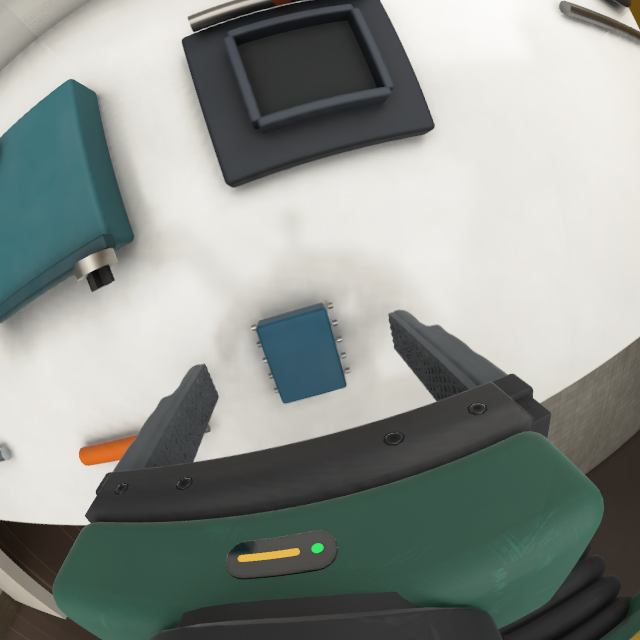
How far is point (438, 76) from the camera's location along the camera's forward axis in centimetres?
16.3

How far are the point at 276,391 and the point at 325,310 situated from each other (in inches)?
2.76

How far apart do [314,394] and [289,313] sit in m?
0.06

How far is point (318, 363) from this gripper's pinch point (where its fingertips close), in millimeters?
17

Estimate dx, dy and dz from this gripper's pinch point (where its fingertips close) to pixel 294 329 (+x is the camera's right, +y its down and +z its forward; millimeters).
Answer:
(-3, -16, 4)

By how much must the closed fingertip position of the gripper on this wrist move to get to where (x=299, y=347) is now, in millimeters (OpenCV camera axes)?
(-1, -5, 8)

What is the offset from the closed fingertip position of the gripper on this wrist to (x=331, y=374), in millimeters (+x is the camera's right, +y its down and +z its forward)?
(19, 13, 15)

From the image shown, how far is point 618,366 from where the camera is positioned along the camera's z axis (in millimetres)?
1339

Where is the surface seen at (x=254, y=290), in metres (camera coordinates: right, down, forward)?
(-0.041, -0.019, 0.197)

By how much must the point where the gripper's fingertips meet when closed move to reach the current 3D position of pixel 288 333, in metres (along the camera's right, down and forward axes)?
(-0.007, -0.014, 0.005)

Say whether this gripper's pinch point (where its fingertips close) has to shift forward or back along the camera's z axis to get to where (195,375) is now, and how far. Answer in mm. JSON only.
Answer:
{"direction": "back", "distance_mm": 20}

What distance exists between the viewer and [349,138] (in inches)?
6.24

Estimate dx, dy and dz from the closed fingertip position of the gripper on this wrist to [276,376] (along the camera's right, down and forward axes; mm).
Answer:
(-16, 14, 12)

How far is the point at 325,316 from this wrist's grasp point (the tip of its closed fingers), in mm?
28

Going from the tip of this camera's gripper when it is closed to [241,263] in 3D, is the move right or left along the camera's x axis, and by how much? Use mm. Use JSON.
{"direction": "left", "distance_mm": 37}

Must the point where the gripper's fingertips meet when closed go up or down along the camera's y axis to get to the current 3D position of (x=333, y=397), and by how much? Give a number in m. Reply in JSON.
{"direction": "down", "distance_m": 0.034}

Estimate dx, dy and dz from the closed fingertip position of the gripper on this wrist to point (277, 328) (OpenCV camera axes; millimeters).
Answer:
(-13, -17, 3)

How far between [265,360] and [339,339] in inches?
2.00

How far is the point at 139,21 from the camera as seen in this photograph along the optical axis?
129 mm

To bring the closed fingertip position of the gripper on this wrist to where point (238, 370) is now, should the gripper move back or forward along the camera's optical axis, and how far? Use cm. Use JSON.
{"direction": "forward", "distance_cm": 2.8}
